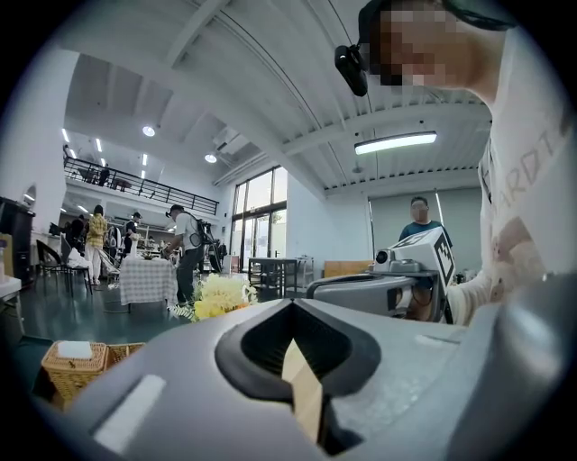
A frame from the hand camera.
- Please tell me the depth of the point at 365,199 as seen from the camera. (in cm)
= 306.9
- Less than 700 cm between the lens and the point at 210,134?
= yes
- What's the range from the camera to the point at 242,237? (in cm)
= 552.1
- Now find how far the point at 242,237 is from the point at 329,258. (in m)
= 3.745
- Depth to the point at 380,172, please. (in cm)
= 256.2
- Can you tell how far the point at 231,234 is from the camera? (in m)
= 5.966
